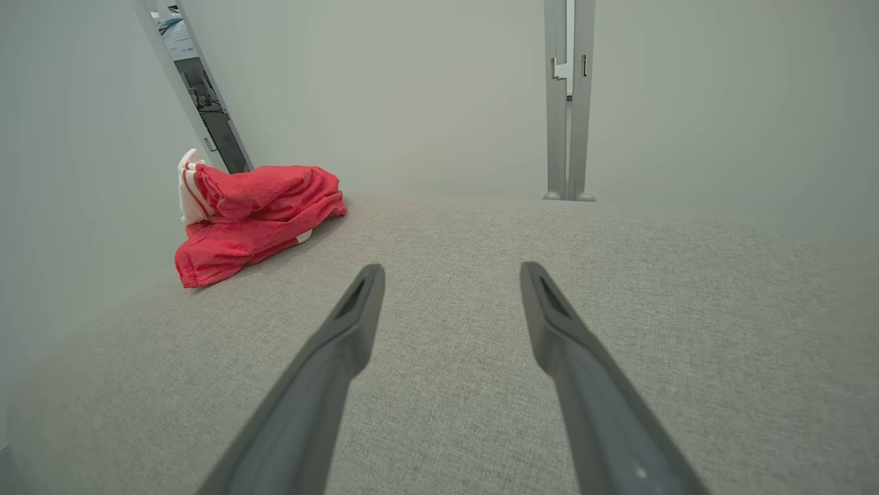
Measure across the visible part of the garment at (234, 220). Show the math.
Real span: about 17.1 cm
Endpoints: (181, 218), (320, 224)
Apparent span = sqrt((320 - 181)^2 + (224 - 218)^2) = 139 px
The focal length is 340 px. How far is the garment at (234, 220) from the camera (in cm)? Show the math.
Distance = focal length * real span / apparent span = 340 * 17.1 / 139 = 41.8 cm
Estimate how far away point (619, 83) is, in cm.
58.4
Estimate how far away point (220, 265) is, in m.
0.393
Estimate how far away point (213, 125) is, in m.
1.044
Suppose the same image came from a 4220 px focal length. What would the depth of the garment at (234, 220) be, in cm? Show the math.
Distance = focal length * real span / apparent span = 4220 * 17.1 / 139 = 519.2 cm
